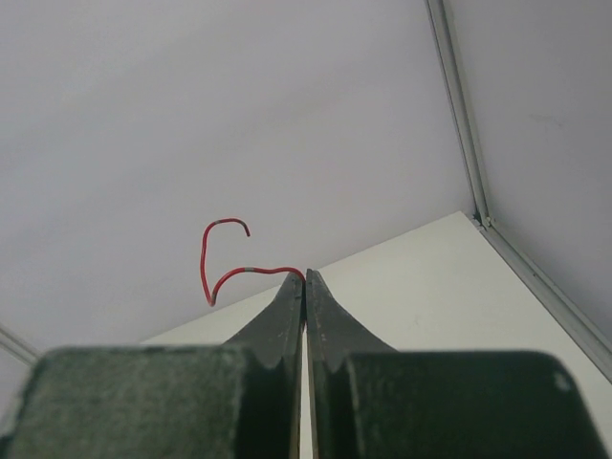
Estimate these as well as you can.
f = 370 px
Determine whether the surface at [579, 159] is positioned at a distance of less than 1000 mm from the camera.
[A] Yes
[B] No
A
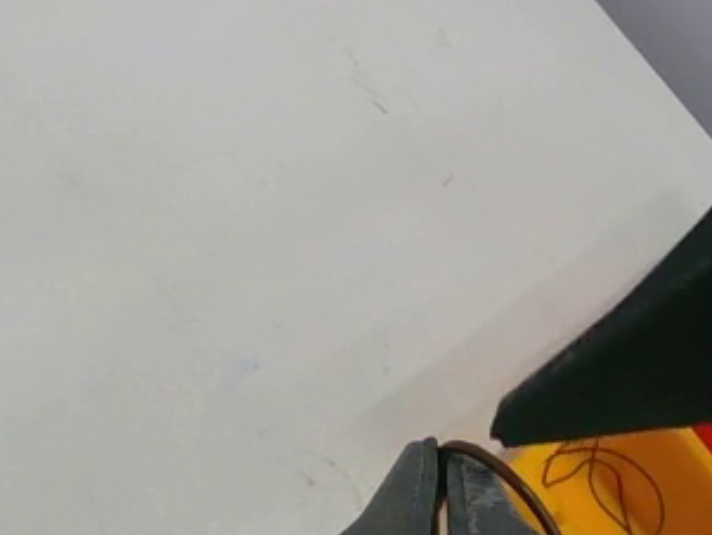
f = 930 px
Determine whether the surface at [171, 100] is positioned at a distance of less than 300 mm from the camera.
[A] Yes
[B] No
B
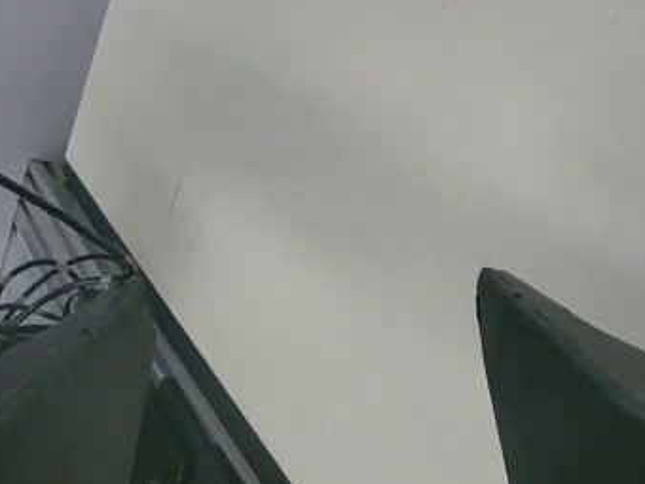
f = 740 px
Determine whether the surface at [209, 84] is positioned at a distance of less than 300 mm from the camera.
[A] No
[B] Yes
A
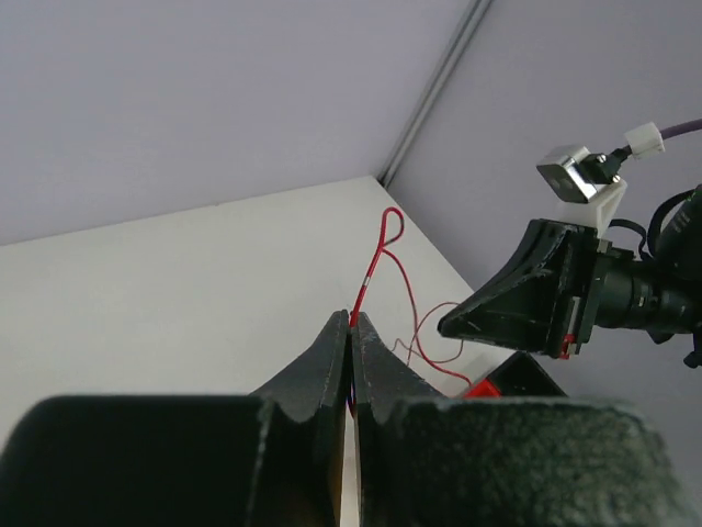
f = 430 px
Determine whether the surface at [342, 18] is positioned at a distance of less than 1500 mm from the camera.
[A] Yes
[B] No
A
